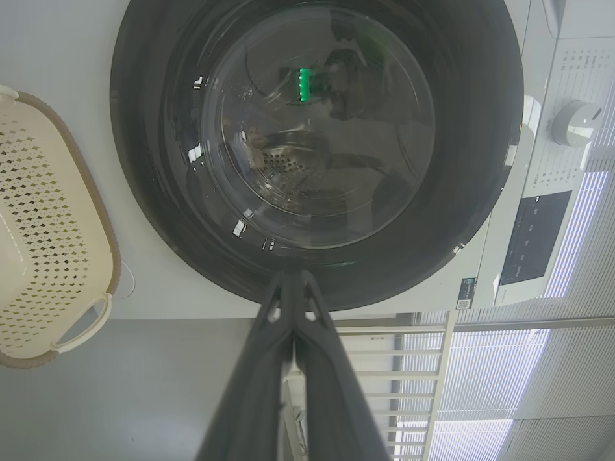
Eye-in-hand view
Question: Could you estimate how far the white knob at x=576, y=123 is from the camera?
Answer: Approximately 0.381 m.

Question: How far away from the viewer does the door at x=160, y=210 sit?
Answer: Approximately 0.426 m.

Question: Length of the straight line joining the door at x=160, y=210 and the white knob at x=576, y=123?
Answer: Approximately 0.537 m.

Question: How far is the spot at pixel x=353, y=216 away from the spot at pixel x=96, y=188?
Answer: Approximately 0.379 m.

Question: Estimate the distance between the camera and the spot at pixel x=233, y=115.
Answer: Approximately 0.421 m.

